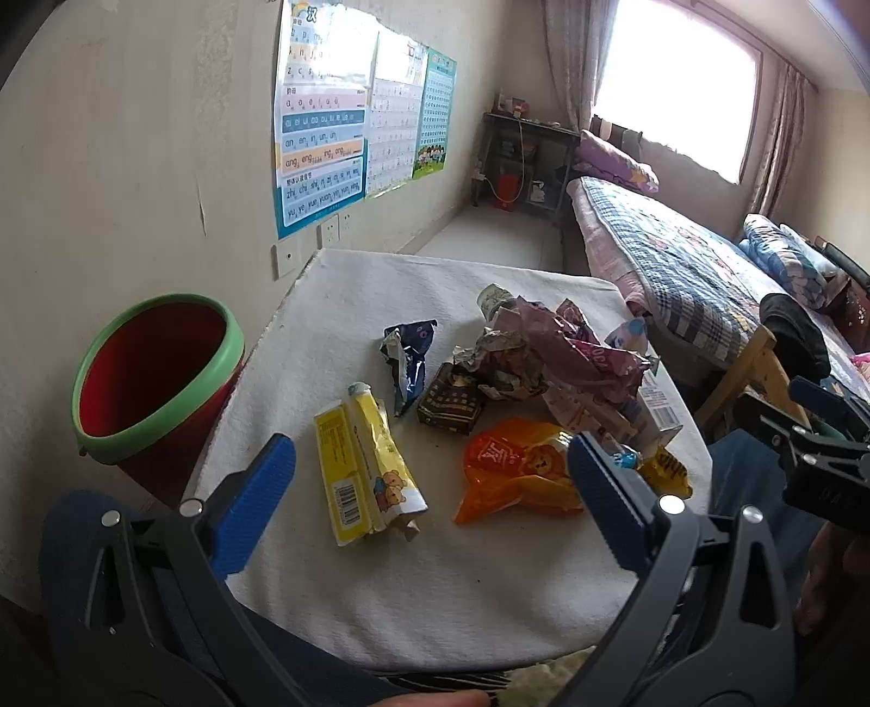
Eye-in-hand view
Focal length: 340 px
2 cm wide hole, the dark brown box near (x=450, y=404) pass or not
Nope
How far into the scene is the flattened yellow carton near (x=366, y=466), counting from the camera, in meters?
It's roughly 0.209 m from the lens.
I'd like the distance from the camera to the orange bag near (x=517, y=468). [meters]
The orange bag near (x=517, y=468) sits about 0.233 m away.
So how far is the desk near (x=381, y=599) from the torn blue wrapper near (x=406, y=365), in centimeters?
They're about 18.4 cm apart.
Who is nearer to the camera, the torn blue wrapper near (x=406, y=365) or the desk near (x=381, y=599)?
The desk is nearer.
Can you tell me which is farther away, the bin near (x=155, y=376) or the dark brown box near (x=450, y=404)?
The bin is further away.
